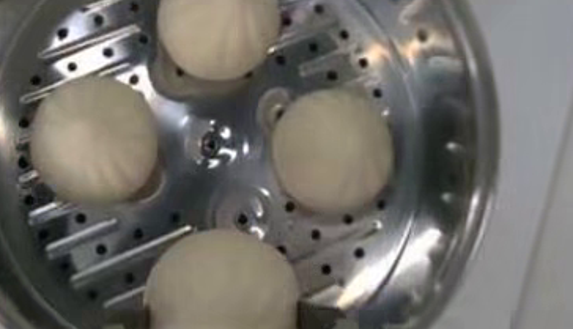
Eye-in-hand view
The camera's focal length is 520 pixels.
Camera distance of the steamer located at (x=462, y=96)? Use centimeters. 31.4 centimeters from the camera.
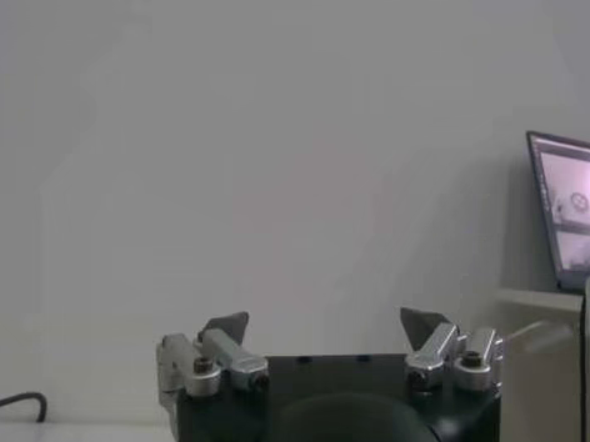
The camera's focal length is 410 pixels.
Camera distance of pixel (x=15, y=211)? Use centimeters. 54.4 centimeters from the camera.
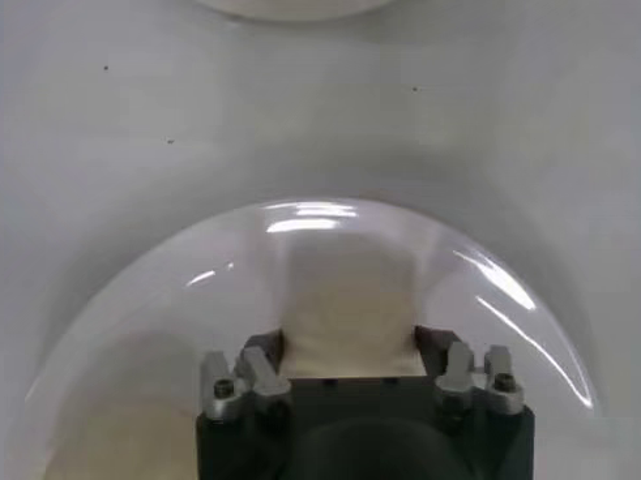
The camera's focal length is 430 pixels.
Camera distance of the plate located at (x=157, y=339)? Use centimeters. 23.8 centimeters from the camera.
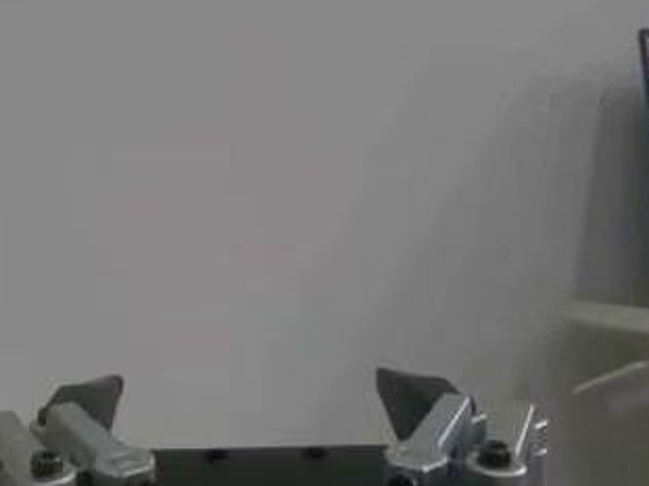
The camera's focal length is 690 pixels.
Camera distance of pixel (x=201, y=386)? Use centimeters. 55.6 centimeters from the camera.
